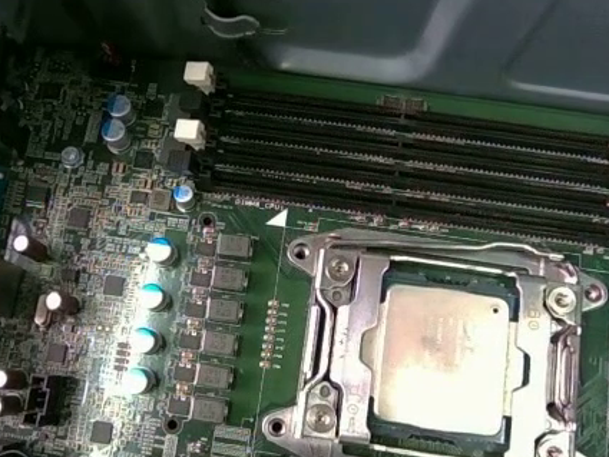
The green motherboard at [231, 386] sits 17 centimeters from the camera.
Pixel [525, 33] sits 17 centimeters from the camera.
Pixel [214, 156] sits 18 centimeters from the camera.
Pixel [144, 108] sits 20 centimeters from the camera.
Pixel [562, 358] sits 18 centimeters from the camera.
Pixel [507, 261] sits 19 centimeters from the camera.
